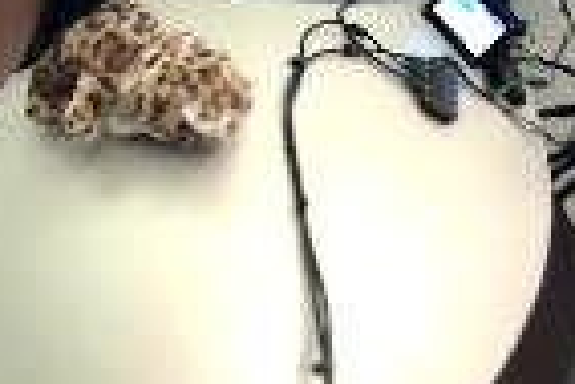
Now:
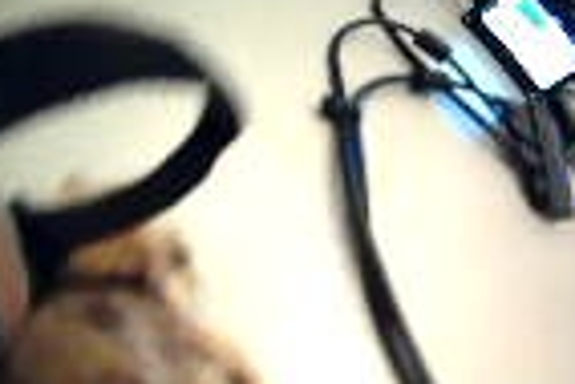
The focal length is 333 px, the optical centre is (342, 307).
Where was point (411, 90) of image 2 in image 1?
[343, 57]
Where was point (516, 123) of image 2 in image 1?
[414, 66]
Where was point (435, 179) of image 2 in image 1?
[350, 93]
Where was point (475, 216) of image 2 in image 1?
[375, 111]
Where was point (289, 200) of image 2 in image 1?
[269, 91]
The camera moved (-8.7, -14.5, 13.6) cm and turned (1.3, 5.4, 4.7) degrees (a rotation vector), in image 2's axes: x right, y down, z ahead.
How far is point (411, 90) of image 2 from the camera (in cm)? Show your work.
Same point in image 1: (343, 57)
Lens distortion: too large to triangulate
Depth by eye ≈ 17.3 cm
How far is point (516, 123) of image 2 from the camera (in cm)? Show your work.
Same point in image 1: (414, 66)
Lens distortion: too large to triangulate
Depth by eye ≈ 20.0 cm
